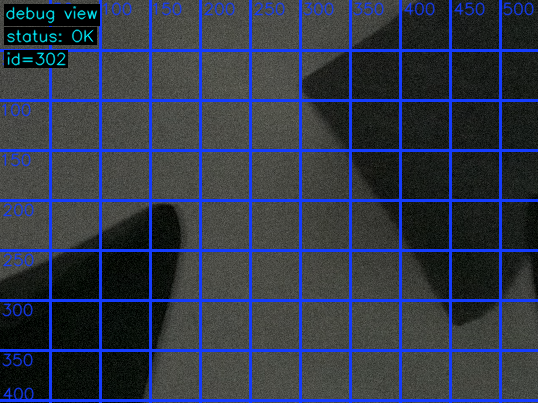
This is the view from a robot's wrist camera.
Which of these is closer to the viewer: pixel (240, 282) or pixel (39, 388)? Pixel (39, 388)
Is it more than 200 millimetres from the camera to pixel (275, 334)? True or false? True
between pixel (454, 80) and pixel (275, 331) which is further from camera Pixel (275, 331)
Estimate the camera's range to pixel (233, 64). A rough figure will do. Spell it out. Two hundred fifteen millimetres
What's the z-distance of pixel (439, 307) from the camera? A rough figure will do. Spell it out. Two hundred twenty-three millimetres
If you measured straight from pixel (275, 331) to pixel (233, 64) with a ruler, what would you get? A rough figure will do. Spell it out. Ninety-five millimetres
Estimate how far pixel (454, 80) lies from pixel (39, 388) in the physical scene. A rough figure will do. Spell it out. One hundred forty-four millimetres
